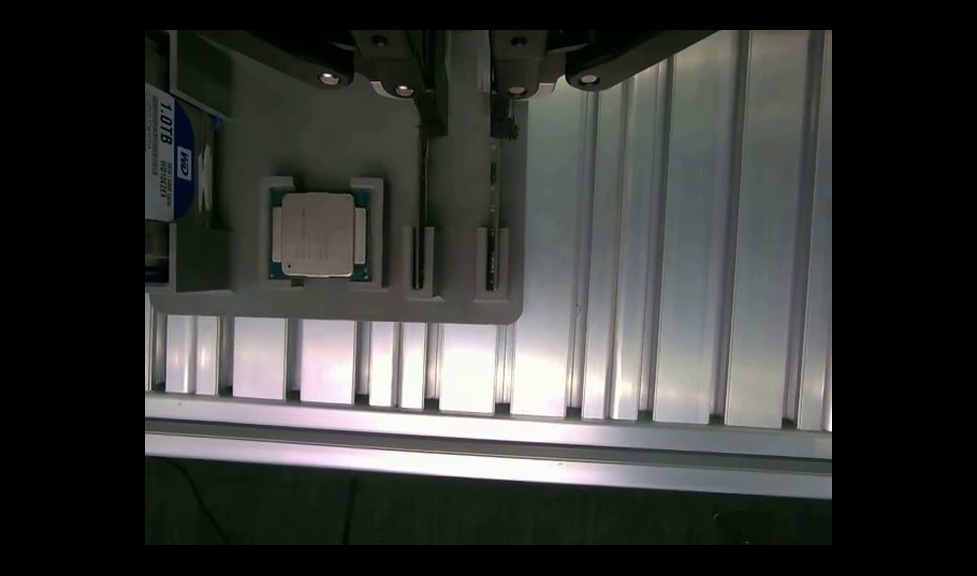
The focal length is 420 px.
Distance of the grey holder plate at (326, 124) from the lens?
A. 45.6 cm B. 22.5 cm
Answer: B
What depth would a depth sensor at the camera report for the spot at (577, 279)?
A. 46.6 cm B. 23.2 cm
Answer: B
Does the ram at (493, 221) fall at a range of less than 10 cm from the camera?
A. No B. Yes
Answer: A
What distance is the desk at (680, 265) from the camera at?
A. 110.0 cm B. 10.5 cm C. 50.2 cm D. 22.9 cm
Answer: D
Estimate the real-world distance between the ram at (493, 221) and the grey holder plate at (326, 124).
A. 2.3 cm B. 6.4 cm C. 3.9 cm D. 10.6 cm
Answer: D
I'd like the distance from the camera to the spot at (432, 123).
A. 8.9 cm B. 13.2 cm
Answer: B
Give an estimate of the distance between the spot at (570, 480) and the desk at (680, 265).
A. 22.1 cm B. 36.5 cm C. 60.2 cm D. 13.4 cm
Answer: D
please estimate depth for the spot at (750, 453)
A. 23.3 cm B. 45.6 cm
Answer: A
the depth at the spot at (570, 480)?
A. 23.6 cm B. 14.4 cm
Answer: A
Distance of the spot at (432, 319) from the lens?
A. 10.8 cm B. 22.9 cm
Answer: B
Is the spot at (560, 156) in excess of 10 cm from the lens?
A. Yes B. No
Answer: A
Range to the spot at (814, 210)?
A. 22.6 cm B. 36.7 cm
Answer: A
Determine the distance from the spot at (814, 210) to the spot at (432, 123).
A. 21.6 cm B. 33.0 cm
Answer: A
